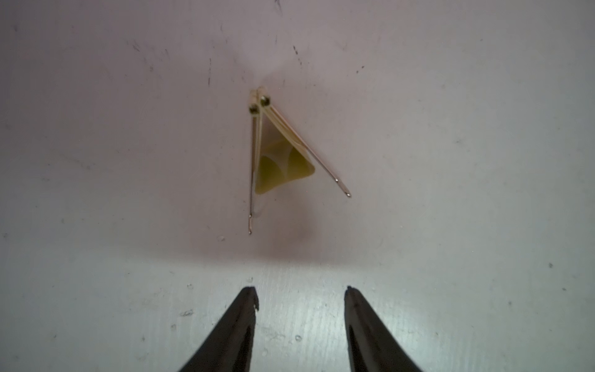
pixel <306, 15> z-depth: 12.4 cm.
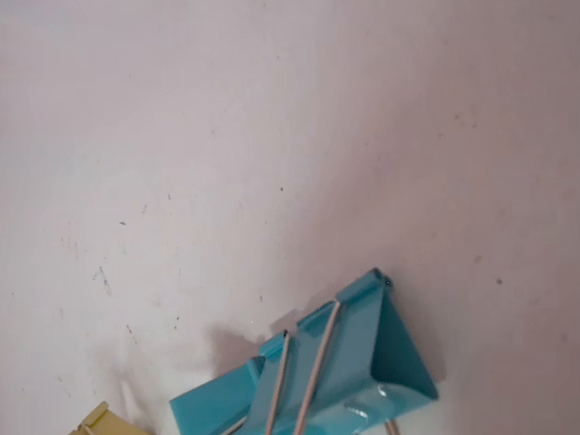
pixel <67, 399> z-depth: 26.2 cm.
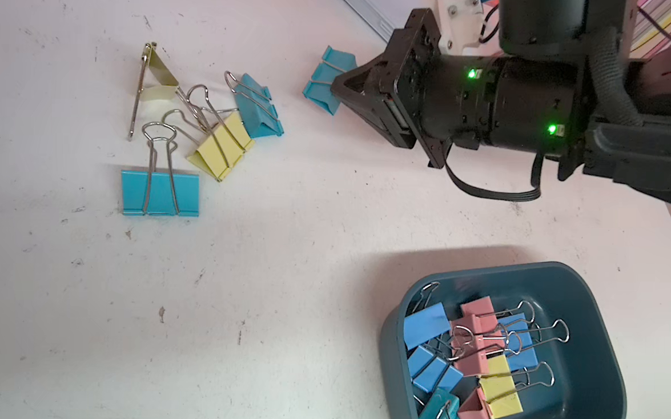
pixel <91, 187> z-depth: 32.7 cm.
